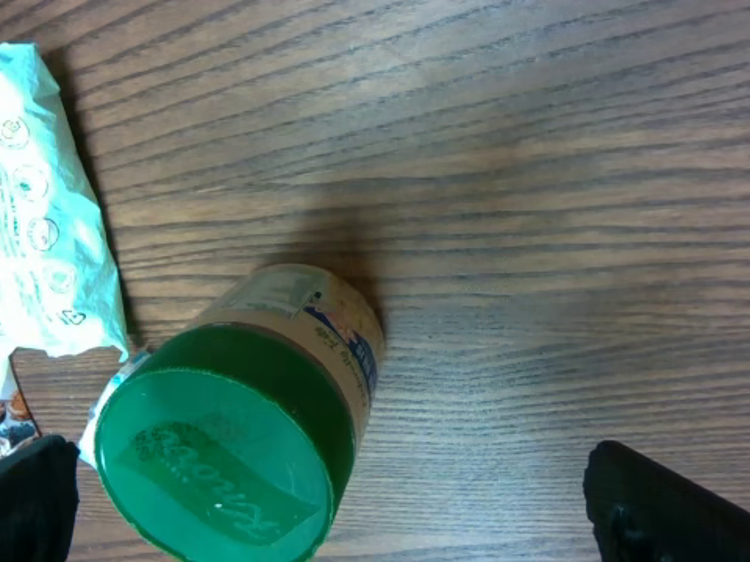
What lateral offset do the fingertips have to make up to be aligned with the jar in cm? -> 2.8 centimetres left
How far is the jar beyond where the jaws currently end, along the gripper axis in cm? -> 2.3 centimetres
